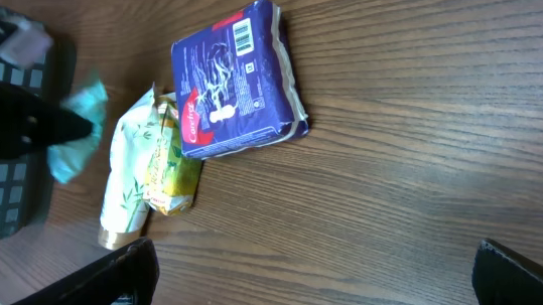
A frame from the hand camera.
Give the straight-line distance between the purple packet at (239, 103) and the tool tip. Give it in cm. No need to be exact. 22 centimetres
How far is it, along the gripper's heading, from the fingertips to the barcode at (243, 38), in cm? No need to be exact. 23 centimetres
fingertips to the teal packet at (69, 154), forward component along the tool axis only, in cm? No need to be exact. 24 centimetres
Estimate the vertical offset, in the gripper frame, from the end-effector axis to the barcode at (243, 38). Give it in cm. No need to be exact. 3 centimetres up
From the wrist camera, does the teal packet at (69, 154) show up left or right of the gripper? Left
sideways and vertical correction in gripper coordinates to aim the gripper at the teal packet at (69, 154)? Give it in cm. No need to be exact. 27 centimetres left, 9 centimetres down
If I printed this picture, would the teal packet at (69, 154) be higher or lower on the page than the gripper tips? Higher
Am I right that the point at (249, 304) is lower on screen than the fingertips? Yes
